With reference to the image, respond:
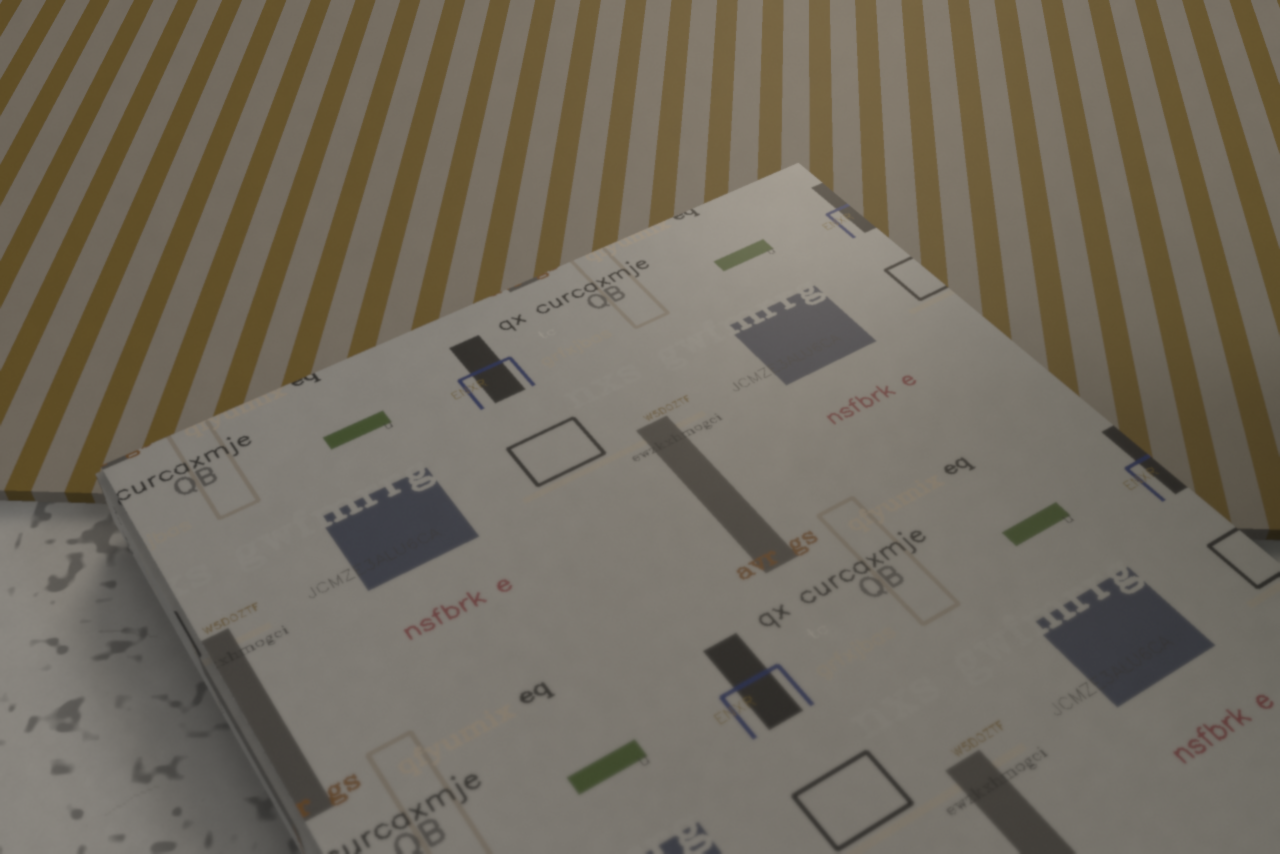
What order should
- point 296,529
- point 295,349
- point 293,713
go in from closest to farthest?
point 293,713
point 296,529
point 295,349

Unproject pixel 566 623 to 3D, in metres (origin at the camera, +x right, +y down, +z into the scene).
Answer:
(-0.009, 0.024, 0.205)

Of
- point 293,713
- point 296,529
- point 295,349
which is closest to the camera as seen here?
point 293,713

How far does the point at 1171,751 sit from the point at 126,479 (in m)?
0.137

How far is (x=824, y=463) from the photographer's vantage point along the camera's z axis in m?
0.223

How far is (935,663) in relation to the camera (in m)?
0.200

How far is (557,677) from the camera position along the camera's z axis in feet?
0.655

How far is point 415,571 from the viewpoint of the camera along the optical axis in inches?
8.34

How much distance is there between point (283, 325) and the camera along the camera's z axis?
261 millimetres

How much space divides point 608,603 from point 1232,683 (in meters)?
0.075

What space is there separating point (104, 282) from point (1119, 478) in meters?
0.160

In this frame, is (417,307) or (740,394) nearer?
(740,394)

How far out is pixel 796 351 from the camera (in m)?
0.238

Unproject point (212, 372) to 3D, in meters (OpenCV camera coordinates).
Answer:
(-0.065, -0.008, 0.254)

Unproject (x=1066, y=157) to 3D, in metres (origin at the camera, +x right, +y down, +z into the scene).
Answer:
(0.073, -0.046, 0.285)

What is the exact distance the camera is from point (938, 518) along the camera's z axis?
0.706 ft

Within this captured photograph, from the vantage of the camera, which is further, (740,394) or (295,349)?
(295,349)

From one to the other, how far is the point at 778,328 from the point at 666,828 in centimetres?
8.3

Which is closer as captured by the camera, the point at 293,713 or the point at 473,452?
the point at 293,713

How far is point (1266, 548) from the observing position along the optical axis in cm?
22.7

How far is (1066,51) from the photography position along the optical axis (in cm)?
30.7

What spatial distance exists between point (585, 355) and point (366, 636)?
0.182 ft
